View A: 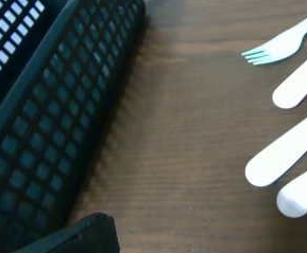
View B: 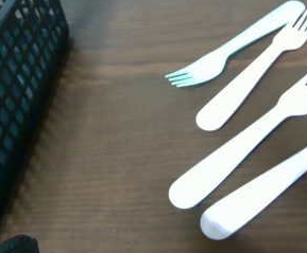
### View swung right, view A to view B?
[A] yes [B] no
A

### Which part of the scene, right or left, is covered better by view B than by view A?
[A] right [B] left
A

